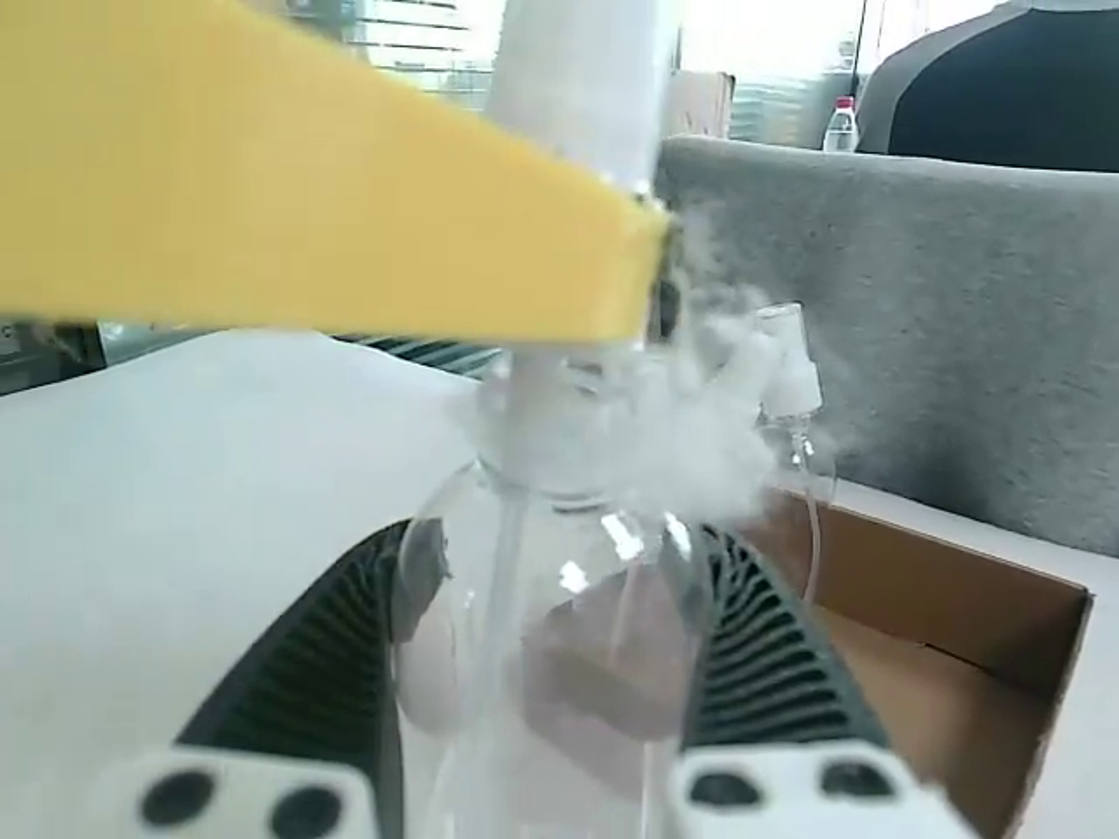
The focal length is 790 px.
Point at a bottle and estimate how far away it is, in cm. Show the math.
Location: (546, 665)
Edge pixels: (394, 598), (710, 598)
Apparent span = 710 - 394 = 316 px
Real span ≈ 4.2 cm
Distance = focal length * real span / apparent span = 790 * 4.2 / 316 = 10.5 cm
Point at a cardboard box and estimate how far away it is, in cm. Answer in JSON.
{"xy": [957, 638], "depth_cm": 33.1}
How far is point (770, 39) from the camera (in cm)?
162.7
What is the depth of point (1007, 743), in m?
0.294
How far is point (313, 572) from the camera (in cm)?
38.7
